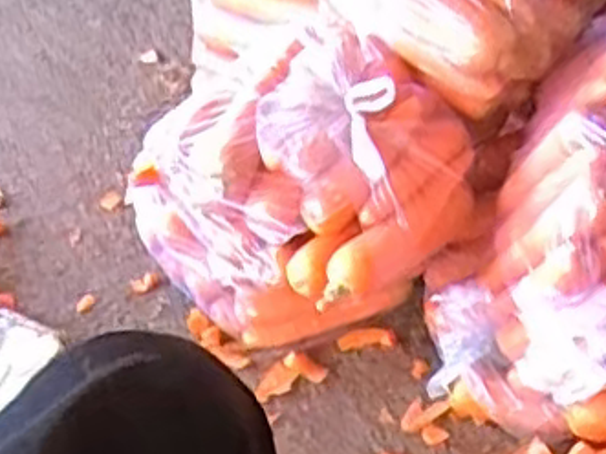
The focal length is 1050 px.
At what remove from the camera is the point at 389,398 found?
106.1 centimetres

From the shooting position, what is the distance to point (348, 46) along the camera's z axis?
1.057 m

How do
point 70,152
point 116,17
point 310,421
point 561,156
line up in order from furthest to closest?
point 116,17
point 70,152
point 310,421
point 561,156

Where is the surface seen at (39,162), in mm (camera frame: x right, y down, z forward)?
(-350, -87, 1431)

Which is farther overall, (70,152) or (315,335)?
(70,152)

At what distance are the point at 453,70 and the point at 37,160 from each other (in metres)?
0.641

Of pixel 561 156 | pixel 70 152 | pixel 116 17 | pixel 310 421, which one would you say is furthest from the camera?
pixel 116 17

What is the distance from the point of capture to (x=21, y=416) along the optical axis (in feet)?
1.425

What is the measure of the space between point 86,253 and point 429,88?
1.503ft

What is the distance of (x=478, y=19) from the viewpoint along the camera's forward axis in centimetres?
102.5

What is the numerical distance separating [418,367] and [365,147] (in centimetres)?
25.0

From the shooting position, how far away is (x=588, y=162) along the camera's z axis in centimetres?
89.8

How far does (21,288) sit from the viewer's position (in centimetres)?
120.5

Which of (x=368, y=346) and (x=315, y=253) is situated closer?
(x=315, y=253)

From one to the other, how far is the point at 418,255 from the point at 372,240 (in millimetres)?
100

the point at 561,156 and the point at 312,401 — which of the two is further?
the point at 312,401

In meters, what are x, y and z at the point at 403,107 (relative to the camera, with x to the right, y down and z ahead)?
(0.100, -0.119, 1.036)

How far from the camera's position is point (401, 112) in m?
1.031

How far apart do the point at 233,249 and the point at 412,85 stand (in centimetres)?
24.9

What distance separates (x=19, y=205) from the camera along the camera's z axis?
4.297ft

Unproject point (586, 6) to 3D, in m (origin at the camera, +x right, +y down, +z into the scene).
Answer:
(0.301, -0.235, 1.090)

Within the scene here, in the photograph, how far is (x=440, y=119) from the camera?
1.080m

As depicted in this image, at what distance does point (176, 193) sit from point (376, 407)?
293 millimetres
